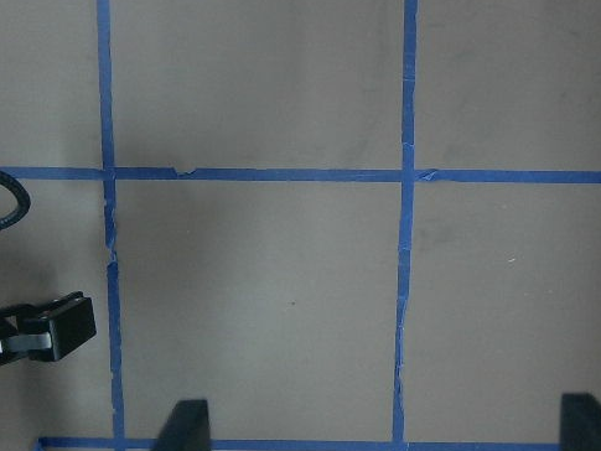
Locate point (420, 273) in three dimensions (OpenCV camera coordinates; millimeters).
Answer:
(100, 40, 477)

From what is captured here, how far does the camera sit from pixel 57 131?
0.479 m

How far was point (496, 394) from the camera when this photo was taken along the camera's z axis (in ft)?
1.608

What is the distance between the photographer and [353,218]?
1.553 ft

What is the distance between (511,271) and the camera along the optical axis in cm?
47.2

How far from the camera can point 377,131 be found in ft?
1.511

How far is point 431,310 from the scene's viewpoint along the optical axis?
0.482 m

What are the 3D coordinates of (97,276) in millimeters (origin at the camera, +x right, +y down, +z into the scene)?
(-170, 43, 496)

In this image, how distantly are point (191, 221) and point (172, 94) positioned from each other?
10.4 cm

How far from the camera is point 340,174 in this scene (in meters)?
0.468

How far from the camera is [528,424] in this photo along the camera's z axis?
0.493 metres

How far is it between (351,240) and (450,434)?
0.191 meters

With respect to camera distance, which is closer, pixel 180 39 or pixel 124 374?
pixel 180 39

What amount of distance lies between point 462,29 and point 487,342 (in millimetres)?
260

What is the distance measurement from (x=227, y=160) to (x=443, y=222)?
0.605 feet

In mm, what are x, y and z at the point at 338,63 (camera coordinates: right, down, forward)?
(31, -129, 454)

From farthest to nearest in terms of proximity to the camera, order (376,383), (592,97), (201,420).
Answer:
1. (376,383)
2. (592,97)
3. (201,420)

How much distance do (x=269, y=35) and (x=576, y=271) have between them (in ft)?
1.046

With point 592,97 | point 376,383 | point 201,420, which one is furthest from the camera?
point 376,383

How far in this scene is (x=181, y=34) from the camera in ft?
1.506

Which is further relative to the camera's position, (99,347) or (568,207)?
(99,347)

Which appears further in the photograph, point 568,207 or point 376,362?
point 376,362

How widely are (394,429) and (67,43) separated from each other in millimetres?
420
